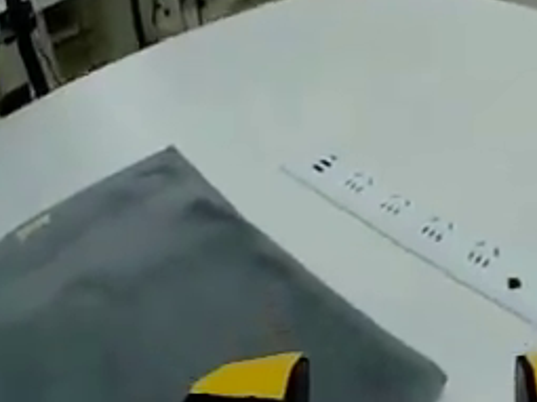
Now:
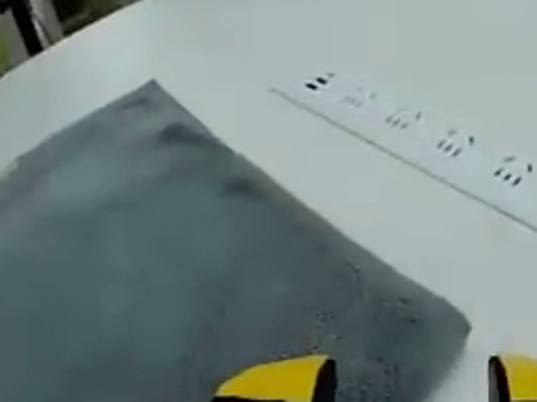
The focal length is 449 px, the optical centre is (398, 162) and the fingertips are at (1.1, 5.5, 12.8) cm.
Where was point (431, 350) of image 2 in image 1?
[414, 399]
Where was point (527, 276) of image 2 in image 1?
[490, 341]
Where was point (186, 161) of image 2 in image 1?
[212, 232]
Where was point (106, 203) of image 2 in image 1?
[143, 267]
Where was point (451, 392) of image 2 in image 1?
out of view
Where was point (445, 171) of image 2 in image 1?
[429, 253]
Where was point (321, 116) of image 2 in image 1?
[326, 198]
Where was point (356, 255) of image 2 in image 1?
[360, 322]
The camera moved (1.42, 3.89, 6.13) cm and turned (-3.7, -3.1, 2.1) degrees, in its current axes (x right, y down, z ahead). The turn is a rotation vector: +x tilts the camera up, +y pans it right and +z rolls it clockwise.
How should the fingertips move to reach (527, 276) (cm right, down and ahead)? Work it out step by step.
Same point in image 1: (490, 341)
Lens distortion: too large to triangulate
Depth by eye: about 20.0 cm
Right of the camera: about 6.1 cm
Down from the camera: about 5.4 cm
Offset = (right, down, depth) - fingertips = (6.1, 5.4, 20.0) - (1.1, 5.5, 12.8) = (5.0, -0.1, 7.2) cm
Would closing now pinch that exact spot? no
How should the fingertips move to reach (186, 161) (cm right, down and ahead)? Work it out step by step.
Same point in image 1: (212, 232)
Lens distortion: large, but it has little effect on this depth
Without the rotation = (212, 232) rotated by (3.7, 3.1, -2.1) degrees = (243, 208)
Disparity in x = 243 - 186 = 57 px
Pixels from centre = 243 - 398 = -155 px
Depth = (focal length * move right - pixels from centre * move ahead) / disparity = (449 * 1.42 - (-155) * 6.13) / 57 = (637.58 - (-950.15)) / 57 = 1587.73 / 57 = 27.9 cm
Right of the camera: about -14.3 cm
Down from the camera: about -0.1 cm
Offset = (right, down, depth) - fingertips = (-14.3, -0.1, 27.9) - (1.1, 5.5, 12.8) = (-15.4, -5.6, 15.1) cm
Would closing now pinch that exact spot? no
